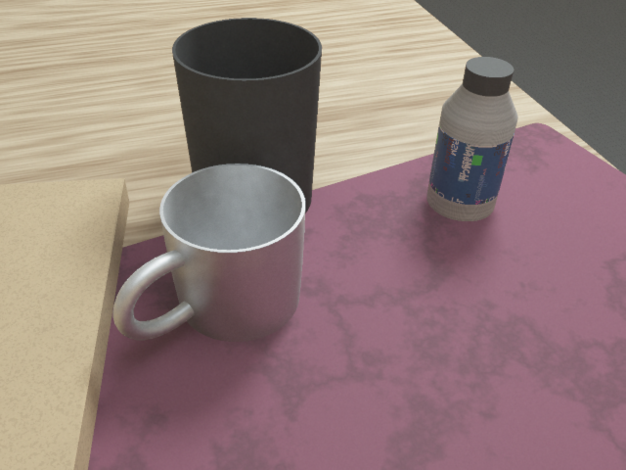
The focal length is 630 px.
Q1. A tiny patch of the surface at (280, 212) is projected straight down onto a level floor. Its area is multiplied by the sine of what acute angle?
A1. about 2°

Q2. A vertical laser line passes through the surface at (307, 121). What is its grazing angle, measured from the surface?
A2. about 2°

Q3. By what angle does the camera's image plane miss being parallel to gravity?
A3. about 40°

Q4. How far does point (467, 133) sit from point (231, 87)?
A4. about 15 cm

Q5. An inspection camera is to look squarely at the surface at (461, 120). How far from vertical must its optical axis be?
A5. about 61°

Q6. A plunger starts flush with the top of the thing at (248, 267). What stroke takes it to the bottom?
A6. about 7 cm

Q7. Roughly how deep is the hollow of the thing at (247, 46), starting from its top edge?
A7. about 11 cm

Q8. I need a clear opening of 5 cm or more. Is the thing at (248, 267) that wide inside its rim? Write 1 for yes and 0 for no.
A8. 1

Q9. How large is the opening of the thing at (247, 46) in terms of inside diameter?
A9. about 9 cm

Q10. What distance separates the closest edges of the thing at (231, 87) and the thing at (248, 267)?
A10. about 2 cm

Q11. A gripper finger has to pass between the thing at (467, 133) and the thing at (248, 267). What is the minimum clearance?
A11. about 12 cm

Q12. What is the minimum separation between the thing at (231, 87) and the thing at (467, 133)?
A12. about 8 cm

